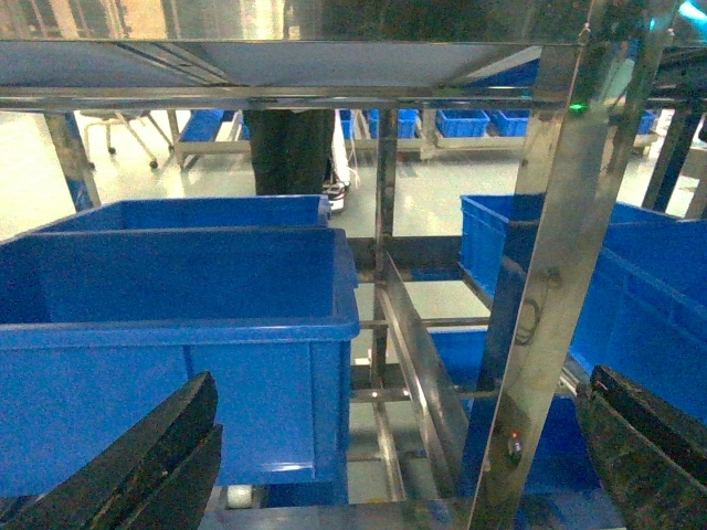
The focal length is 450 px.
| the spot at <328, 337> depth estimate | 345 mm |
| the spot at <345, 292> ↔ the spot at <600, 32> distance | 286 mm |
| the spot at <328, 337> → the spot at <519, 486> length | 185 mm |
| estimated 3D distance, the spot at <474, 486> to the spot at <69, 151> | 980 mm |
| the spot at <345, 292> range from camera | 417 mm |
| camera depth of the spot at <474, 486> | 347 mm |
